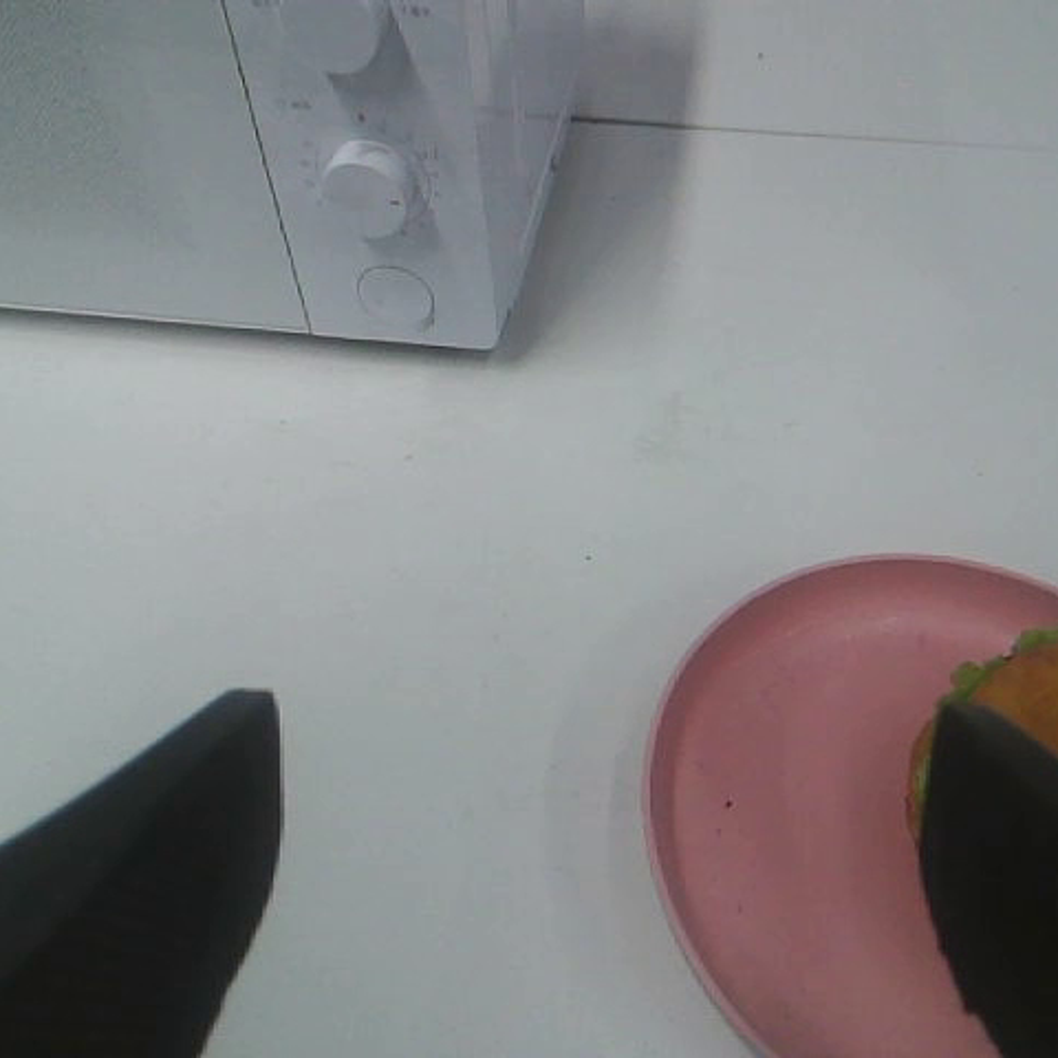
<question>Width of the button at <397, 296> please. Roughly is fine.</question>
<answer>4 cm</answer>
